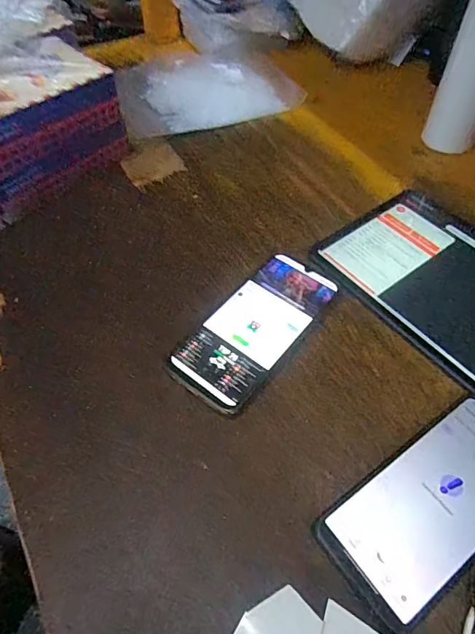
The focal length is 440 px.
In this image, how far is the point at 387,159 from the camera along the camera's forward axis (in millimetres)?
549

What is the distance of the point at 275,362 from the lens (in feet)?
1.21

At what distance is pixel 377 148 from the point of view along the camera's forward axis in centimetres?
56.0

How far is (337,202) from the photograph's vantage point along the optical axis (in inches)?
19.42

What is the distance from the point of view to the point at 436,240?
450 millimetres

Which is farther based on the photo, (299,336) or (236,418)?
(299,336)

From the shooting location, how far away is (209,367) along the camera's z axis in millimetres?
363

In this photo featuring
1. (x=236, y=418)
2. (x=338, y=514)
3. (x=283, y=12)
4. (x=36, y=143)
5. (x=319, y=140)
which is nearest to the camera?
(x=338, y=514)

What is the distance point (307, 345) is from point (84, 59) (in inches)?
15.18

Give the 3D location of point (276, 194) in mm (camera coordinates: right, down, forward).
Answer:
(45, -141, 505)

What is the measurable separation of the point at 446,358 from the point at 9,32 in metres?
0.54

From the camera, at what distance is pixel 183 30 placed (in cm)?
71.1

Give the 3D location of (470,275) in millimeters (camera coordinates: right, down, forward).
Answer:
(227, -41, 425)

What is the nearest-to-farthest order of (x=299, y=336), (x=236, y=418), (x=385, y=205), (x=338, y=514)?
(x=338, y=514) → (x=236, y=418) → (x=299, y=336) → (x=385, y=205)

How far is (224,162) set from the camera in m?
0.54

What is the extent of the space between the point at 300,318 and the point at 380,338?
0.239 ft

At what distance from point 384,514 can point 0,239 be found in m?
0.44

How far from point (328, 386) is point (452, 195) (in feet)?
0.98

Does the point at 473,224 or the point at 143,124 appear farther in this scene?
the point at 143,124

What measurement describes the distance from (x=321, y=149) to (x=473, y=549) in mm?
447

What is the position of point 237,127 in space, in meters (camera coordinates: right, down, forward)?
(0.000, -0.251, 0.581)

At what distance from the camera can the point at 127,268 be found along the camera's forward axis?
17.46 inches

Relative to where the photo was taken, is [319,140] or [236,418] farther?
[319,140]
